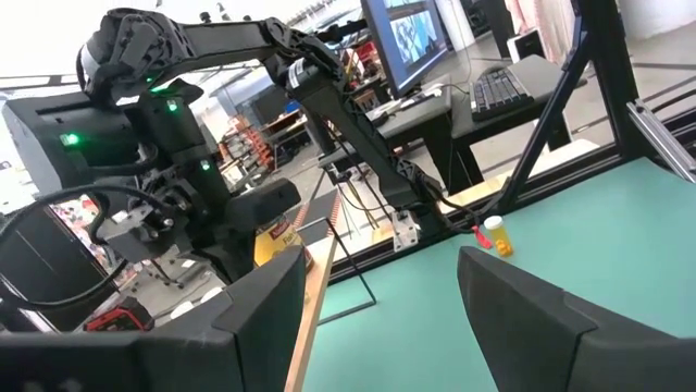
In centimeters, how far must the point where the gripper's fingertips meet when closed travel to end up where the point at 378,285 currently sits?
55.9

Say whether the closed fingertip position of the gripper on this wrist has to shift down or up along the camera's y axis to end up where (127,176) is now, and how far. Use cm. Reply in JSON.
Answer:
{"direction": "up", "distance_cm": 3.8}

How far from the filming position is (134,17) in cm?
28.9

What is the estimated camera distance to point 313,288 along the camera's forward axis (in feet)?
1.49

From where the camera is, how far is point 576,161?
0.63m

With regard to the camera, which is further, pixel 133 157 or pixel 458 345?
pixel 458 345

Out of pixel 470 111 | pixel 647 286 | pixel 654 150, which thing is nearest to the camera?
pixel 647 286

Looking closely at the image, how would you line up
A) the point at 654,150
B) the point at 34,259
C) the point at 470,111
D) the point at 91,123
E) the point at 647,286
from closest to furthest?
1. the point at 91,123
2. the point at 647,286
3. the point at 654,150
4. the point at 470,111
5. the point at 34,259

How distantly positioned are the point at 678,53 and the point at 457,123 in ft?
10.03

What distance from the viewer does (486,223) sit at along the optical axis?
54.5 centimetres

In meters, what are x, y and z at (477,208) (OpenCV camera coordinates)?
(0.246, 0.018, 0.684)

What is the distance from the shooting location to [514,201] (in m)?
0.63

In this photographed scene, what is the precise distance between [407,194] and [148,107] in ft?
1.38

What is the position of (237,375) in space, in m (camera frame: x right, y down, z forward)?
(-0.019, 0.029, 0.058)

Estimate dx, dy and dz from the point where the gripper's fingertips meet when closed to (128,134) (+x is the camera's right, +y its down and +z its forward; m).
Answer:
(-0.192, -0.072, 0.177)

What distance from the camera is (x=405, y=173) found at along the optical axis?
612 mm

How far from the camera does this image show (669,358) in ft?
0.14

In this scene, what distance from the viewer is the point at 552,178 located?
63.8 centimetres

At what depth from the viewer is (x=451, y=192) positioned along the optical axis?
108.2 cm

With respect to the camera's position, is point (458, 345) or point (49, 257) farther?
point (49, 257)

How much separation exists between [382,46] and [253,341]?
89.4cm

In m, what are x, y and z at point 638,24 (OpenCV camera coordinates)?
(2.790, -1.691, 3.382)

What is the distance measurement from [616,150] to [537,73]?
56.1 cm

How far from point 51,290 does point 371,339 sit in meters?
4.25

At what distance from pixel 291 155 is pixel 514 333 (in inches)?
186.79

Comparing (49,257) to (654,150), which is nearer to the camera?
(654,150)

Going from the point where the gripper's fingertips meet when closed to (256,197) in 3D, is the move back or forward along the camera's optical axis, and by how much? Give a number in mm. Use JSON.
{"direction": "forward", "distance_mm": 180}
